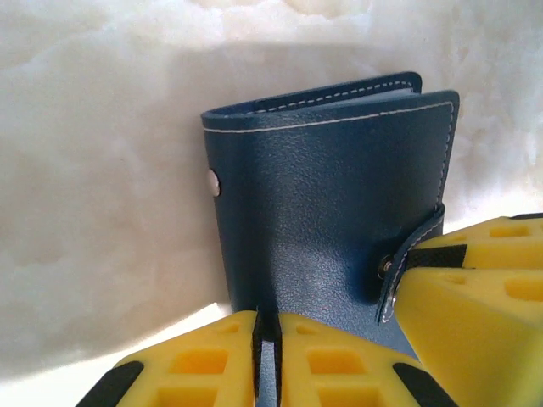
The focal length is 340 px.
What about the card holder located at (331, 195), within 6.2 centimetres of the jaw tips? Answer: yes
